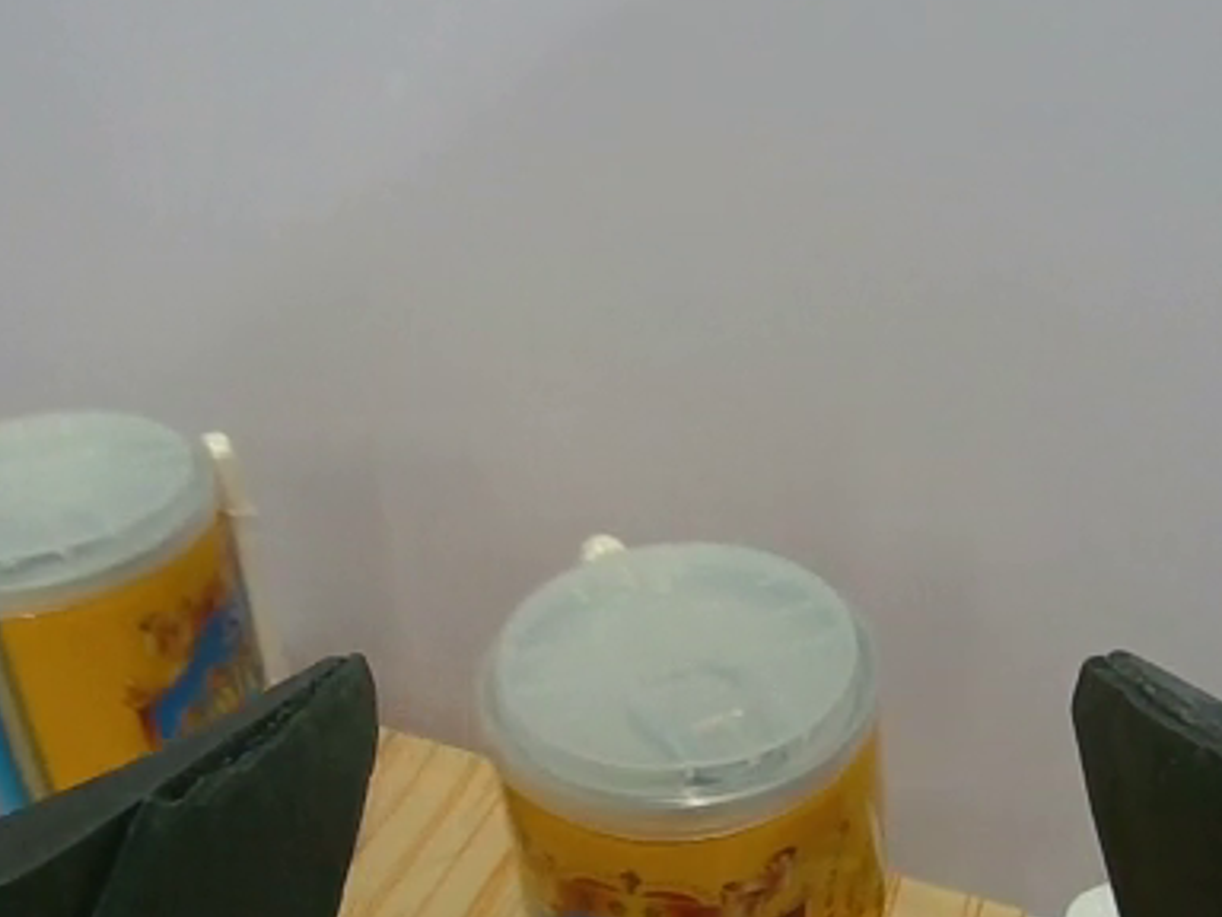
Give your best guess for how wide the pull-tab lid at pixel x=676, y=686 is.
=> 0.064 metres
